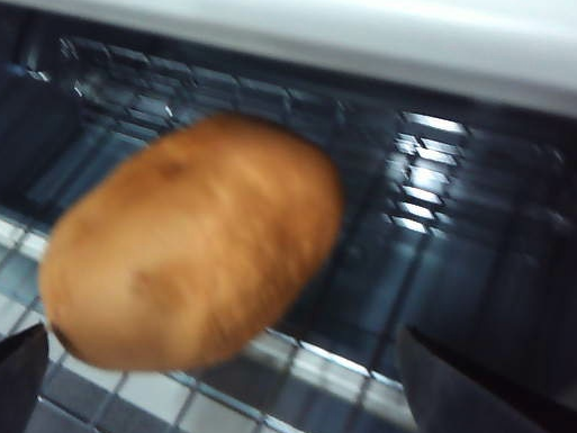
Aiming the tool tip at the potato without moving forward requires 11mm left and 18mm up.
Counting only the direction the gripper points, the potato is ahead of the jaw tips by 17mm.
